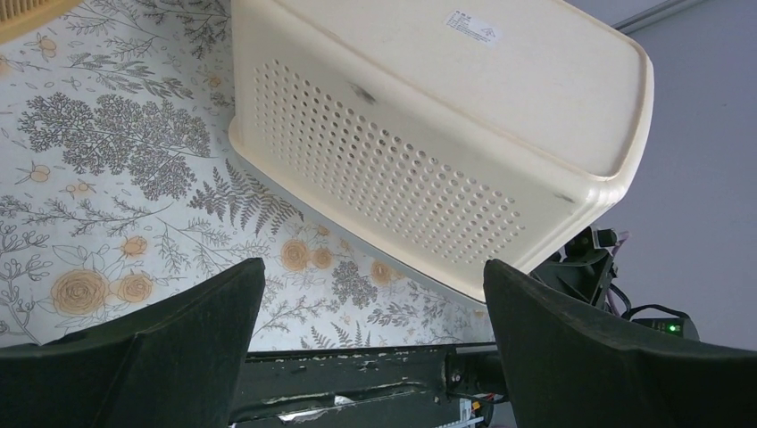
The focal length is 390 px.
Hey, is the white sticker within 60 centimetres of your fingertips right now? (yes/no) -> Yes.
